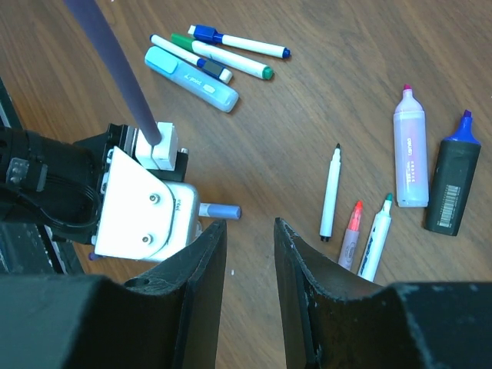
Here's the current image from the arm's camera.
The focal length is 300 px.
Q: Which is the shorter reach from the fingertips, the black highlighter @ [460, 147] or the white pen @ [334, 174]?
[1] the black highlighter
[2] the white pen
A: [2]
